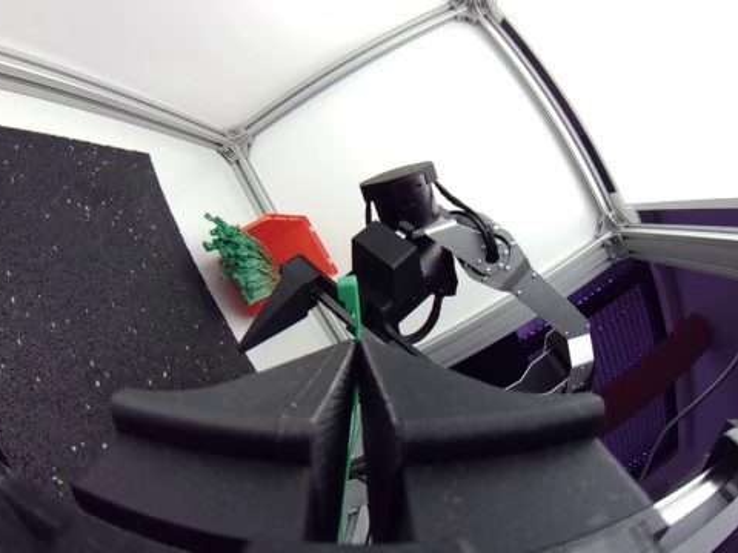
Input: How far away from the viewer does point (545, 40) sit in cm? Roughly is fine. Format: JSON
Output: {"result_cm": 57}
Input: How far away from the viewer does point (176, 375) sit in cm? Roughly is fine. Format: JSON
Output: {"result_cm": 34}
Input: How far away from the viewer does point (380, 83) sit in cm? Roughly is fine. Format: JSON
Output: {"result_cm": 77}
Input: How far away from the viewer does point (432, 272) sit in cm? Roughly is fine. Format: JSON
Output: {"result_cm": 31}
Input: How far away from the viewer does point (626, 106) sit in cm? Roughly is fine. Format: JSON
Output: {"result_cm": 48}
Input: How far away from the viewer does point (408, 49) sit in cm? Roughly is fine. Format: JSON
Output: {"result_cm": 75}
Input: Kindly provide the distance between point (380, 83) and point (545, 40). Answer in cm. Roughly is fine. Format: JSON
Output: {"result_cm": 42}
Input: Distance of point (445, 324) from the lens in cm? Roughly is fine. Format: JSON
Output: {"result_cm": 85}
